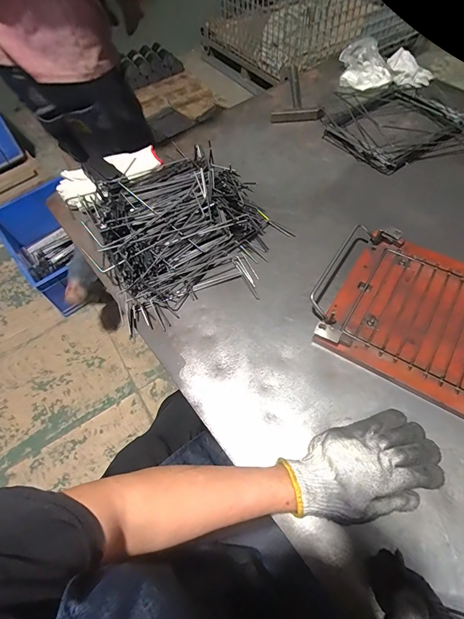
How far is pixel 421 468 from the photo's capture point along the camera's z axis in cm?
38.9

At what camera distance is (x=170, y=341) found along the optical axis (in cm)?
52.7

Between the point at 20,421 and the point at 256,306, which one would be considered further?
the point at 20,421

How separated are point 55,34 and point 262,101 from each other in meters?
0.48

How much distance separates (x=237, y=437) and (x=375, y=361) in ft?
0.71

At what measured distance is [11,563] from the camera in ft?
0.67

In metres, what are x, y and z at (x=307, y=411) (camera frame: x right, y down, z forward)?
(0.102, 0.137, 0.453)

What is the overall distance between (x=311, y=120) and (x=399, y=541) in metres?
0.80

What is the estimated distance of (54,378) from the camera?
127.7 cm

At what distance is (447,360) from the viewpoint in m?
0.46

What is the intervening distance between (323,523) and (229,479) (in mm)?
135

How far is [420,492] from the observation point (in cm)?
39.3

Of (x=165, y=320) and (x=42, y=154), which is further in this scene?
(x=42, y=154)

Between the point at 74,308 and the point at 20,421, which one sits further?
the point at 74,308

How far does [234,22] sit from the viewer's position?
2.04 metres

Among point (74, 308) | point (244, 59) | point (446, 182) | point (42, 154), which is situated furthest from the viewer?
point (244, 59)

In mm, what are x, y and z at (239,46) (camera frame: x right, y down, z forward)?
(45, -1622, 2070)

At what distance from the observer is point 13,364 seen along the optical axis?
4.360 feet

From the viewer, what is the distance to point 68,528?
0.24m

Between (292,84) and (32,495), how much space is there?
98.6cm

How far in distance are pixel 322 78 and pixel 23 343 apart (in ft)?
4.62

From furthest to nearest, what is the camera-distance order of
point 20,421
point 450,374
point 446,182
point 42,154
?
point 42,154, point 20,421, point 446,182, point 450,374

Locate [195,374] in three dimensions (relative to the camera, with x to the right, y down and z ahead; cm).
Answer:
(-5.3, 9.6, 49.4)
